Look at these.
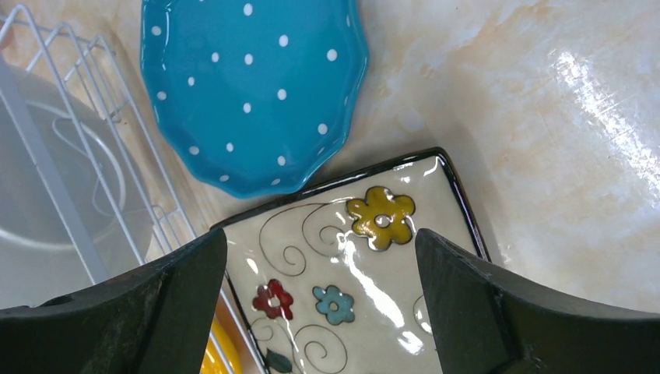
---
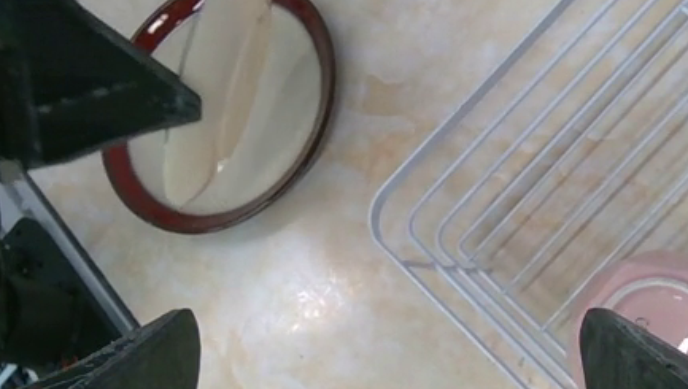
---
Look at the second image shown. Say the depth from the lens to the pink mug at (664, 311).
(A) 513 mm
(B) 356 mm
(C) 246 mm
(C)

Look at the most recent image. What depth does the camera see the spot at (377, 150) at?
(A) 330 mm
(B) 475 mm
(B)

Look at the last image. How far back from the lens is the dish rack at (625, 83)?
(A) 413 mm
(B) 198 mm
(A)

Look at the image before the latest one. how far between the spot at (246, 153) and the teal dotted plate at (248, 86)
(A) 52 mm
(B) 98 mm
(A)

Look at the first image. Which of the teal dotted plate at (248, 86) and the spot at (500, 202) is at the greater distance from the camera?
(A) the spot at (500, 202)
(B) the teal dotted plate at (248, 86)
(B)

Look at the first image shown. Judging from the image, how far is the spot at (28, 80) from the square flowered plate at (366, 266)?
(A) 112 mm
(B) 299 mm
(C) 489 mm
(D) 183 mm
(B)

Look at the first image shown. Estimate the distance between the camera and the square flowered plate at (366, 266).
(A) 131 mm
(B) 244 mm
(B)

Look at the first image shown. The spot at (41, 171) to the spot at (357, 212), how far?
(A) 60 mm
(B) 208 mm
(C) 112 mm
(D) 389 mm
(B)

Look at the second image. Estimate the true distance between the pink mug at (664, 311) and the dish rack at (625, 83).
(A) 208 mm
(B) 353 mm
(A)

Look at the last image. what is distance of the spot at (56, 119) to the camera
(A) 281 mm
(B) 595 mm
(A)

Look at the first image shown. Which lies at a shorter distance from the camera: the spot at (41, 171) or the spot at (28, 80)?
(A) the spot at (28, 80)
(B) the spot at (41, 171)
(B)

